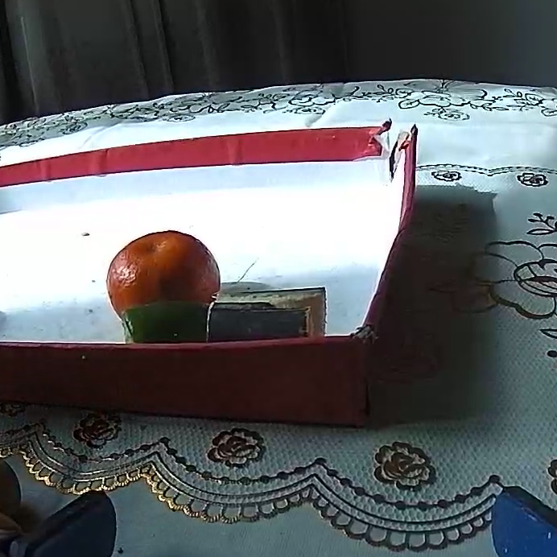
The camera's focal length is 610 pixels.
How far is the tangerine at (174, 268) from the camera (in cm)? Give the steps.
True size ≈ 4.4 cm
Edges: (107, 278), (216, 263)
Apparent size = √((216 − 107)² + (278 − 263)²) = 110 px
Depth = focal length × true size / apparent size = 610 × 4.4 / 110 = 24.4 cm
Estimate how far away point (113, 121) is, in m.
0.530
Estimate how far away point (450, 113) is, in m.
0.456
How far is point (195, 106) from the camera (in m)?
0.543
